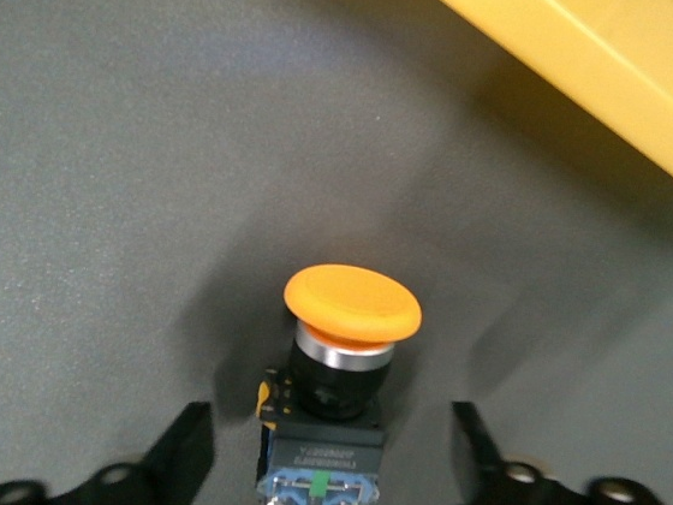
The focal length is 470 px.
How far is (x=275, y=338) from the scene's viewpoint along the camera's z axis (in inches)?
6.08

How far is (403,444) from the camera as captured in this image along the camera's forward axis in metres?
0.172

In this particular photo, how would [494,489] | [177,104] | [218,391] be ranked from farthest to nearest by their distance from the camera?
1. [218,391]
2. [177,104]
3. [494,489]

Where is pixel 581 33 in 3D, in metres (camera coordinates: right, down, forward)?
(0.057, -0.051, 0.106)

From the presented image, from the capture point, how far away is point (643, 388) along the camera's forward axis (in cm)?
17.7

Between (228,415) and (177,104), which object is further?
(228,415)

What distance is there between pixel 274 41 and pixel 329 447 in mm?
115

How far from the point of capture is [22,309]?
0.468 ft

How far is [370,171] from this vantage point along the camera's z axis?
0.464 ft

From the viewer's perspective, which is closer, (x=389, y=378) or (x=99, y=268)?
(x=99, y=268)

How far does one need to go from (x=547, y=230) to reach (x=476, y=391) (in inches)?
2.50

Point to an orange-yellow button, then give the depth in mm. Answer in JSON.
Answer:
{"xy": [333, 384], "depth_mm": 127}

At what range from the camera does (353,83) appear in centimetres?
13.3

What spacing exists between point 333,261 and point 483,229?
1.97 inches

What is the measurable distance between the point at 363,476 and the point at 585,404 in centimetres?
9.7

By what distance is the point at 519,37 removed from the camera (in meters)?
0.105

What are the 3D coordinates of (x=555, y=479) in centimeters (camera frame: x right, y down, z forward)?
(9.0, 9.3, 18.5)

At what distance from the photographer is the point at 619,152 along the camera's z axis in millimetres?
146
